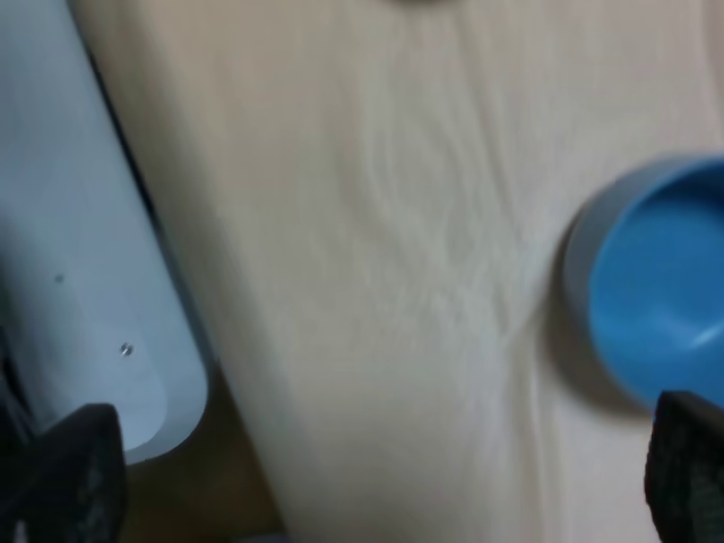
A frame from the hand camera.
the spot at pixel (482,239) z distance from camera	32.4 cm
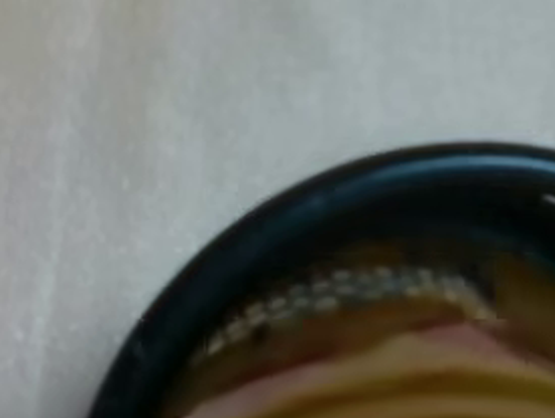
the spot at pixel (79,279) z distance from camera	22.6 cm
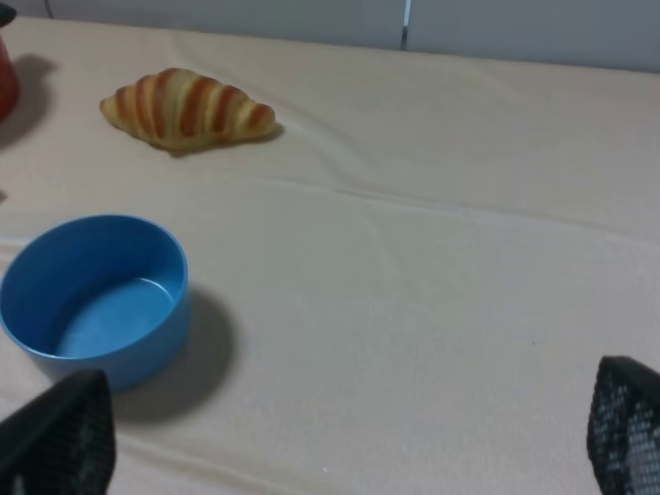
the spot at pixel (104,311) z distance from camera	44.4 cm
